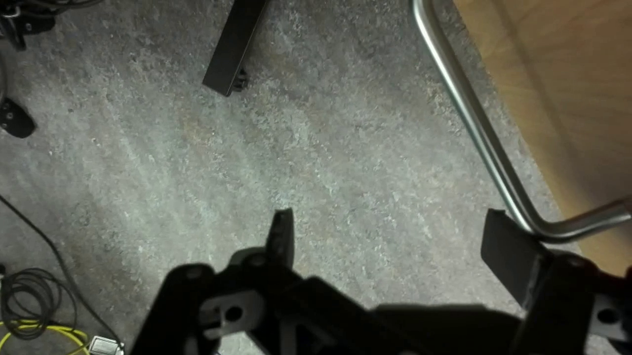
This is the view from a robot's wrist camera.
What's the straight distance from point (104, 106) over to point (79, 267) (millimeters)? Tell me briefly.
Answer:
Around 545 millimeters, point to point.
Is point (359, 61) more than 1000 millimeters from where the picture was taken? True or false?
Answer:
false
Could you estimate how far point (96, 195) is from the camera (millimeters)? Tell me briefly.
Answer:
Close to 1102 millimeters.
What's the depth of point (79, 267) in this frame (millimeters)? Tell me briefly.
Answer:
Point (79, 267) sits about 1177 millimeters away.
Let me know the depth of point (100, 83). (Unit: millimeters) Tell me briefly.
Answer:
Depth: 1011 millimeters.
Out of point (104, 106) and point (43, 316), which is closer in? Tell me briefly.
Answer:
point (104, 106)
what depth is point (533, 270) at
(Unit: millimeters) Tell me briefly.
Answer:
Point (533, 270) sits about 125 millimeters away.
